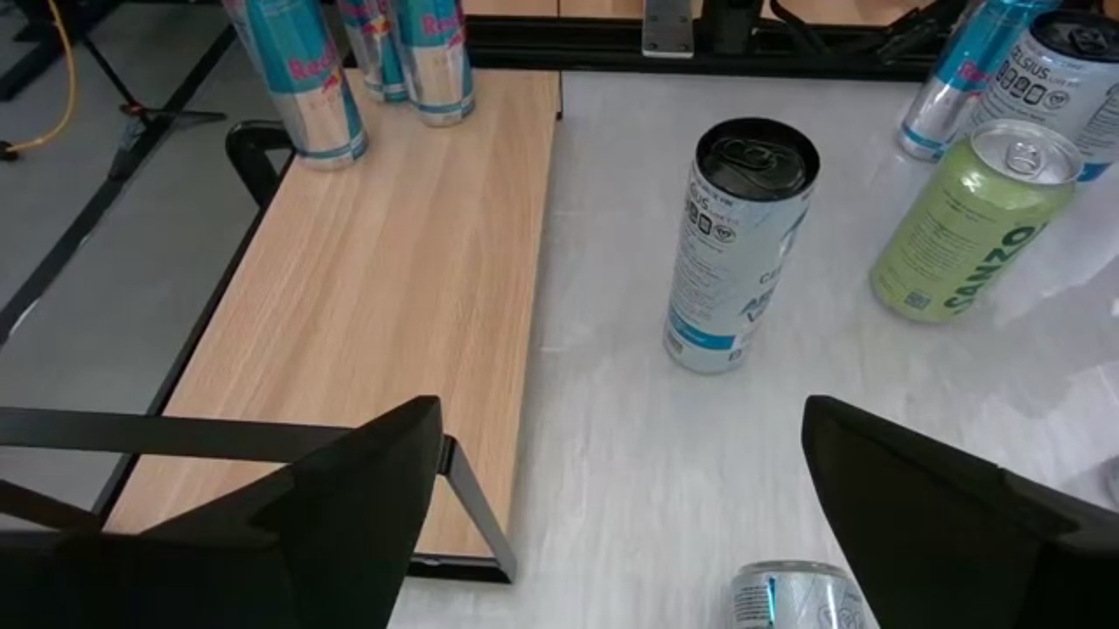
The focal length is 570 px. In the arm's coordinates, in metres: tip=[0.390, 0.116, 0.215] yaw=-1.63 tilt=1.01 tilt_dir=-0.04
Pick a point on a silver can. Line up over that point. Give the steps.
Silver can: pixel (791, 594)
Spot straight below the gripper: (597, 625)
Offset right in the image ≈ 0.082 m
Offset up in the image ≈ 0.003 m
Image right, in the arm's axes = (cos(yaw), sin(yaw)) = (cos(-1.63), sin(-1.63)) = (-0.059, -0.998)
Image up, in the arm's axes = (-sin(yaw), cos(yaw)) = (0.998, -0.059)
Move = offset right × image right + offset up × image up = 0.082 × (-0.059, -0.998) + 0.003 × (0.998, -0.059) = (-0.002, -0.082) m
Target = tip + move = (0.390, 0.116) + (-0.002, -0.082) = (0.388, 0.034) m
Length of the move = √((-0.002)² + (-0.082)²) = 0.082 m
Lined up before moving (within 0.02 m)? 0.082 ≥ 0.02, so no
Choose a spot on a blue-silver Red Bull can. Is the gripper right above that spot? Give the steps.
Blue-silver Red Bull can: pixel (282, 27)
Spot straight below the gripper: (597, 625)
Offset right in the image ≈ -0.180 m
Offset up in the image ≈ 0.289 m
Image right, in the arm's axes = (cos(yaw), sin(yaw)) = (cos(-1.63), sin(-1.63)) = (-0.059, -0.998)
Image up, in the arm's axes = (-sin(yaw), cos(yaw)) = (0.998, -0.059)
Move = offset right × image right + offset up × image up = -0.180 × (-0.059, -0.998) + 0.289 × (0.998, -0.059) = (0.299, 0.163) m
Target = tip + move = (0.390, 0.116) + (0.299, 0.163) = (0.689, 0.279) m
Length of the move = √(0.299² + 0.163²) = 0.341 m
Lined up (within 0.02 m)? 0.341 ≥ 0.02, so no
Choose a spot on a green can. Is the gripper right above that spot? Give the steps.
Green can: pixel (1000, 189)
Spot straight below the gripper: (597, 625)
Offset right in the image ≈ 0.217 m
Offset up in the image ≈ 0.184 m
Image right, in the arm's axes = (cos(yaw), sin(yaw)) = (cos(-1.63), sin(-1.63)) = (-0.059, -0.998)
Image up, in the arm's axes = (-sin(yaw), cos(yaw)) = (0.998, -0.059)
Move = offset right × image right + offset up × image up = 0.217 × (-0.059, -0.998) + 0.184 × (0.998, -0.059) = (0.171, -0.227) m
Target = tip + move = (0.390, 0.116) + (0.171, -0.227) = (0.561, -0.111) m
Length of the move = √(0.171² + (-0.227)²) = 0.284 m
Lined up (within 0.02 m)? 0.284 ≥ 0.02, so no
